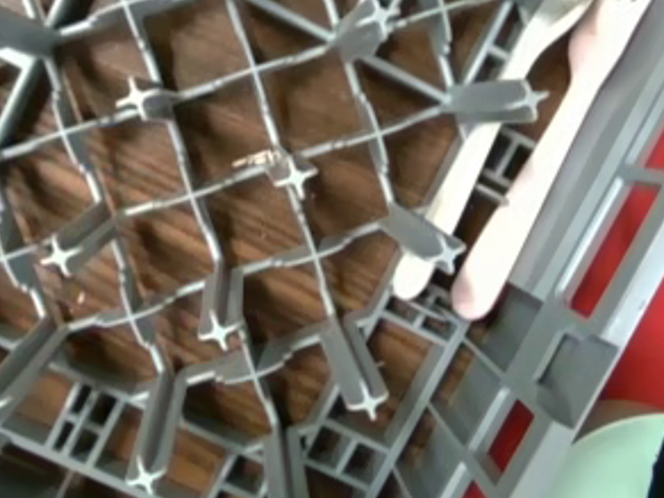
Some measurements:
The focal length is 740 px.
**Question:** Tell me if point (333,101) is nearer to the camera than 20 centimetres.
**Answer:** no

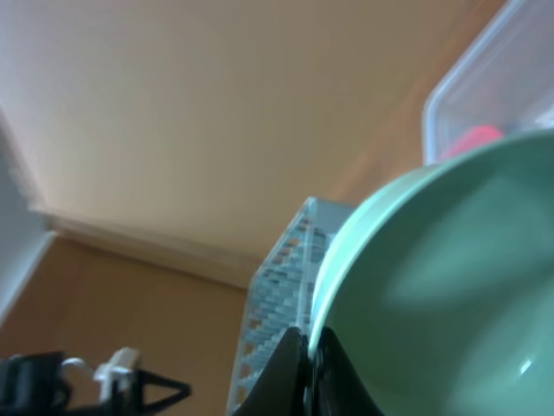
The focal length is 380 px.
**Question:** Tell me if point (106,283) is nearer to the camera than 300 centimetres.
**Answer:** yes

